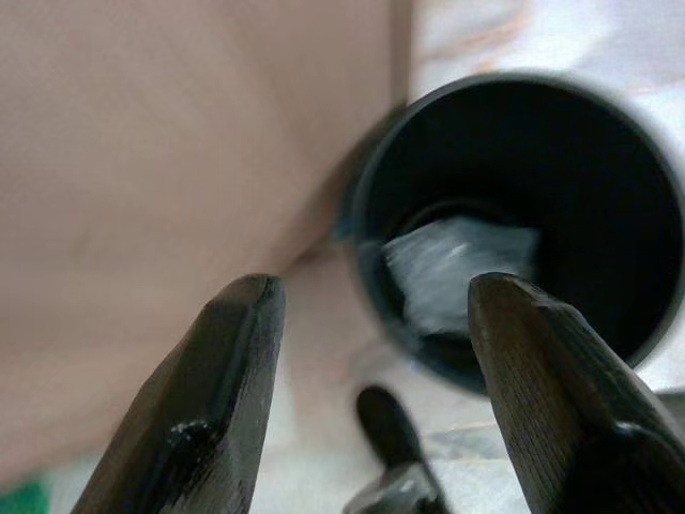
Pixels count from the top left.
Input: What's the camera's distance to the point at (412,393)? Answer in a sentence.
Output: The distance from the camera to the point at (412,393) comes out to 63.6 centimeters.
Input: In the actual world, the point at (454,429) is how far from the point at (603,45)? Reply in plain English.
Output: Straight-line distance, the point at (454,429) to the point at (603,45): 65.4 centimeters.
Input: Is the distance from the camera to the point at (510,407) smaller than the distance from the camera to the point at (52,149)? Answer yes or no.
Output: Yes
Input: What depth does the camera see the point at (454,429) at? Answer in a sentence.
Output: The depth of the point at (454,429) is 61.9 centimeters.
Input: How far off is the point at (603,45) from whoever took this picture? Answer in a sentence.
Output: The depth of the point at (603,45) is 69.8 centimeters.
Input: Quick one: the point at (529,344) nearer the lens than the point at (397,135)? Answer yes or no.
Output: Yes
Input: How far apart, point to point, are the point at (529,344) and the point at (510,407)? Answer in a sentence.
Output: The distance of the point at (529,344) from the point at (510,407) is about 1.5 centimeters.
